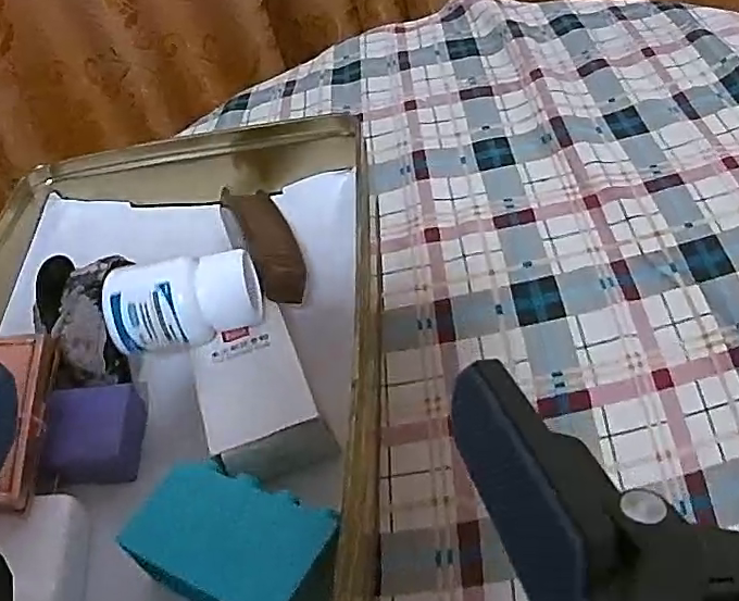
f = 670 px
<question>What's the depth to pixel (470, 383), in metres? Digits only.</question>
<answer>0.107</answer>
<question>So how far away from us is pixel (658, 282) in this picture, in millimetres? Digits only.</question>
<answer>276</answer>
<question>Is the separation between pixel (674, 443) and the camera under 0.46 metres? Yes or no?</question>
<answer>yes</answer>
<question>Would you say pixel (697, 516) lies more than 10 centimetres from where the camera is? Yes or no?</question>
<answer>yes</answer>
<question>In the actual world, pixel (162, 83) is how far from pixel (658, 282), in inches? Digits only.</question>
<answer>22.2</answer>
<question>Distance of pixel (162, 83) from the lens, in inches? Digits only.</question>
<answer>25.9</answer>
